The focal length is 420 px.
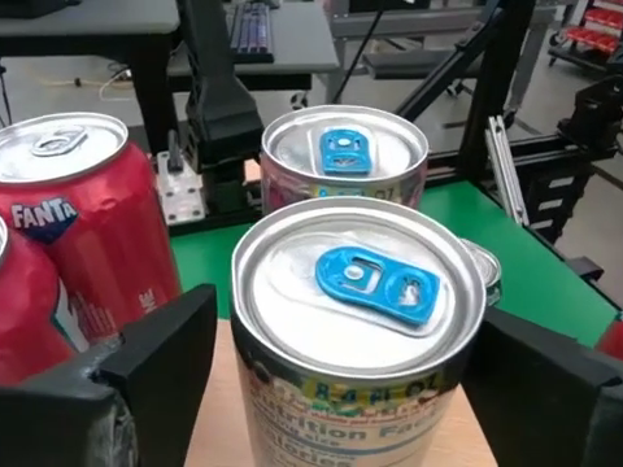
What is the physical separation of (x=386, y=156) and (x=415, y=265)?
47 millimetres

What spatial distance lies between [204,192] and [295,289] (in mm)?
489

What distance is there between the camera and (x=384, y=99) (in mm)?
2582

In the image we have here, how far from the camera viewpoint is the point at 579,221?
200.0 centimetres

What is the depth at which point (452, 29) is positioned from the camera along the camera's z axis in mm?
2230

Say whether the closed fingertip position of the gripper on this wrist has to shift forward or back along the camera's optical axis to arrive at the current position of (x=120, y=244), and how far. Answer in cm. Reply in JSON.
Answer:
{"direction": "forward", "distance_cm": 4.6}

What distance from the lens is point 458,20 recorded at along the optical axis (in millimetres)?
2212

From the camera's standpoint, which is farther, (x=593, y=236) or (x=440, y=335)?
(x=593, y=236)

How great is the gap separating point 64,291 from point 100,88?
352.8 cm

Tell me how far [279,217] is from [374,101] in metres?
2.633

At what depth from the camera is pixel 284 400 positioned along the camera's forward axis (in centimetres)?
8.0

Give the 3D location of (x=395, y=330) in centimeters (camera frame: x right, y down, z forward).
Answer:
(1.6, 1.8, 8.1)

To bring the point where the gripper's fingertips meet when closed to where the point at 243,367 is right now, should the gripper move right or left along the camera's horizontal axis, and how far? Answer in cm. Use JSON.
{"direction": "left", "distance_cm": 2.0}

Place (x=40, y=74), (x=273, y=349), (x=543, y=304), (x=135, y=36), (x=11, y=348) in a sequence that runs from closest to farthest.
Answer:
1. (x=273, y=349)
2. (x=11, y=348)
3. (x=543, y=304)
4. (x=135, y=36)
5. (x=40, y=74)

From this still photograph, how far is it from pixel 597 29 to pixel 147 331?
4331mm

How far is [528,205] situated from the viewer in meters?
0.695

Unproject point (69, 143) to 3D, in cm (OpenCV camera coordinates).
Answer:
(-9.1, -3.4, 15.4)

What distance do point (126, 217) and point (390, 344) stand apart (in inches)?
4.56

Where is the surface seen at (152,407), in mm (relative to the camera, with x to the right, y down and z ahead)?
(-26, 29, 68)

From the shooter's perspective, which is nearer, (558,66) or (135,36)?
(135,36)

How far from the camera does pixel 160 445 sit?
72 mm

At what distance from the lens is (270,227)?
95mm

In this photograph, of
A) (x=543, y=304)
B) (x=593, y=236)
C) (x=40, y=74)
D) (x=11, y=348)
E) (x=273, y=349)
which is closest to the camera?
(x=273, y=349)

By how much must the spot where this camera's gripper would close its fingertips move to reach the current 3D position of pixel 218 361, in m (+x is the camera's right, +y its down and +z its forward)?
(-0.056, 0.048, 0.113)

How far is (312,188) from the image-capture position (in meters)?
0.118

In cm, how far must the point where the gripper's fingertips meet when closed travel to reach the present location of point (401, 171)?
4.5

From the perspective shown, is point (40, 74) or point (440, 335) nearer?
point (440, 335)
